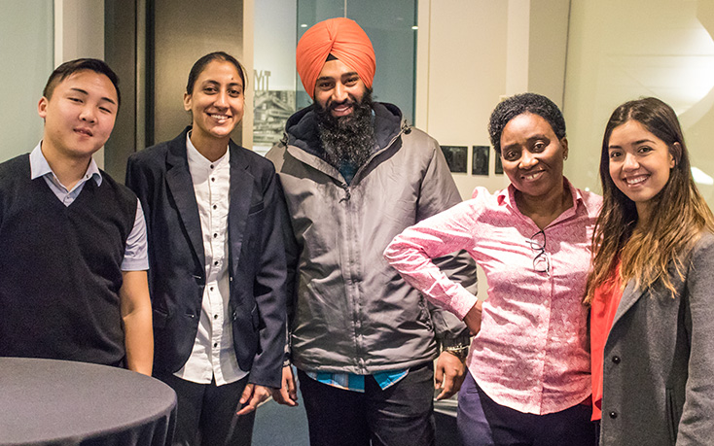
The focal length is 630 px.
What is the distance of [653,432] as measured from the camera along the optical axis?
1494 mm

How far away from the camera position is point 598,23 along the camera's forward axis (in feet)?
11.0

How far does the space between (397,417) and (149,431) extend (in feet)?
3.01

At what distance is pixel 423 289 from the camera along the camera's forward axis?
194cm

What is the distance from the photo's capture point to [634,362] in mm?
1516

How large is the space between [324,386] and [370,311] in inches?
11.4

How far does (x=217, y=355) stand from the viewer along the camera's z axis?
2.01m

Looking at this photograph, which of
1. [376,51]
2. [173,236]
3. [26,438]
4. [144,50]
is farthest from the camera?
[376,51]

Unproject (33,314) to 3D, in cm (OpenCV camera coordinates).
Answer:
(-86, 24, 169)

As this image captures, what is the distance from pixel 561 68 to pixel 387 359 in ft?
7.82

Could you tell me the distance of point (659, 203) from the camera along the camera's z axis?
1583mm

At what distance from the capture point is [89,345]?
1747mm

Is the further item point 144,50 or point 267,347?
point 144,50

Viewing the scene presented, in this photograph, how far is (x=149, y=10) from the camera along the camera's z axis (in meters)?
3.46

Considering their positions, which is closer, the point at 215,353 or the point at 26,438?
the point at 26,438

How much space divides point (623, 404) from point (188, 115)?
2.76 meters

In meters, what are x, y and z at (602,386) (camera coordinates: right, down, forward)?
(0.62, 0.41, 1.59)

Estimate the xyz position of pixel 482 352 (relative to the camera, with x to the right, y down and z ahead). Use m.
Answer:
(0.36, 0.37, 1.80)

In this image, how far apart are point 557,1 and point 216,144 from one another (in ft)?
7.98

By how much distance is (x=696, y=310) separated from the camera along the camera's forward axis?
141cm

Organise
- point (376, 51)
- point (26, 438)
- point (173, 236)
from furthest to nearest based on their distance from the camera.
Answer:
point (376, 51) → point (173, 236) → point (26, 438)

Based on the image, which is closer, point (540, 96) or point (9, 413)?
point (9, 413)

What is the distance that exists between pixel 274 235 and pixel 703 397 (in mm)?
1287
